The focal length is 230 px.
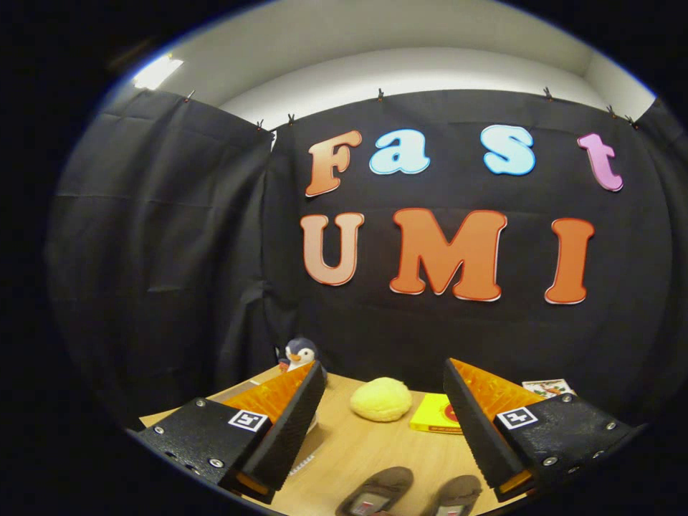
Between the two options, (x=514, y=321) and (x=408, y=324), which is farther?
(x=408, y=324)

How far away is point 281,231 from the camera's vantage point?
3.930ft

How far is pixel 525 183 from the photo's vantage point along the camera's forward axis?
0.57 m

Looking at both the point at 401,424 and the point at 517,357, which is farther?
the point at 517,357

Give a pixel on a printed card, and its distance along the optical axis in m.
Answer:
(547, 388), 0.387 m

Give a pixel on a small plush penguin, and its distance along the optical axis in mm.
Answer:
(301,353), 692 mm

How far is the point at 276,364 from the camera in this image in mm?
1146

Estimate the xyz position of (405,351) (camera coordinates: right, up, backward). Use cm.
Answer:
(21.6, -39.8, -78.4)

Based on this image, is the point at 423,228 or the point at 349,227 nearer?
the point at 423,228

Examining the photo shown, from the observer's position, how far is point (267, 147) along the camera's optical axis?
1.31m

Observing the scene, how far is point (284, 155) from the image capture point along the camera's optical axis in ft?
4.09

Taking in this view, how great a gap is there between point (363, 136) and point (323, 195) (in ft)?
1.21

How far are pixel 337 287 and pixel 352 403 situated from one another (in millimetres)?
538

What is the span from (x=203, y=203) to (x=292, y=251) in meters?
0.55

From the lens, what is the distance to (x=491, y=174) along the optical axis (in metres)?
0.64

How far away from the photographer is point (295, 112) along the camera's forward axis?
1.31 meters

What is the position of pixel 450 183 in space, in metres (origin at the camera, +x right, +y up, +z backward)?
(0.361, 0.308, -0.726)

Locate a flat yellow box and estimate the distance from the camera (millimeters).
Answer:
[436,416], 461 millimeters

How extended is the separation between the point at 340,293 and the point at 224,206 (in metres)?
0.78

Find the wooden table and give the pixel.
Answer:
(364, 458)

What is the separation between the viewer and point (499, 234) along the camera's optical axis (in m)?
0.63
